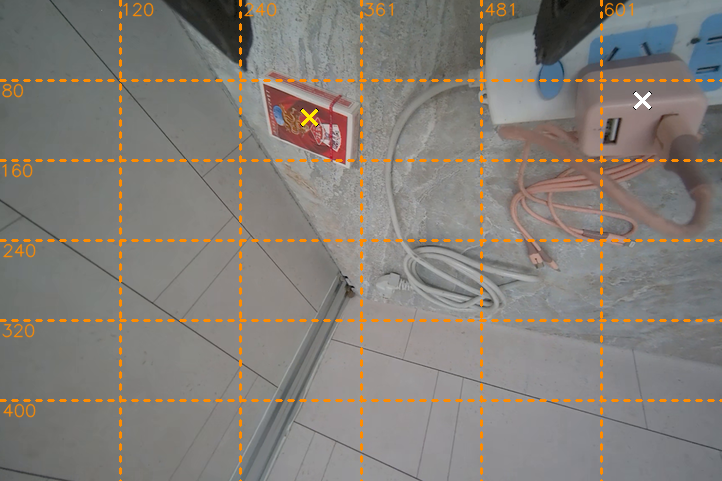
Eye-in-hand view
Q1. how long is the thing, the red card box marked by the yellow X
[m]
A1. I'd guess 0.092 m.

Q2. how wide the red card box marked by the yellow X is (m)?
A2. I'd put it at 0.059 m.

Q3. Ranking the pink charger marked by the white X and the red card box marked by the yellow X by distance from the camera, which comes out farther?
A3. It's the red card box.

